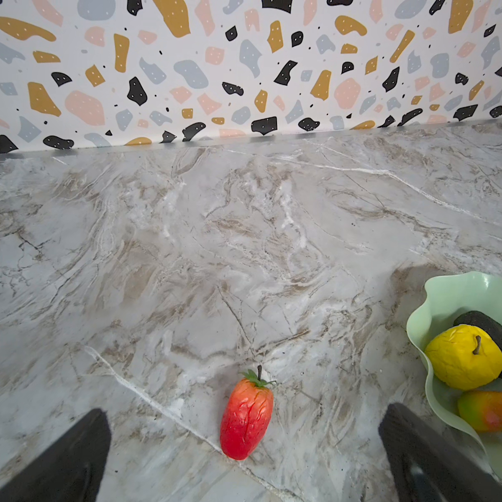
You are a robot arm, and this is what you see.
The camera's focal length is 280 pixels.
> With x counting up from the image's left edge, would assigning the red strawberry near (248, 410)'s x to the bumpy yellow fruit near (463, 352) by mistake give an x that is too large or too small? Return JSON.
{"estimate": "too small"}
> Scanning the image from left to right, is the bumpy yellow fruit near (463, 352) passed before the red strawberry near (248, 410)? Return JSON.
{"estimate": "no"}
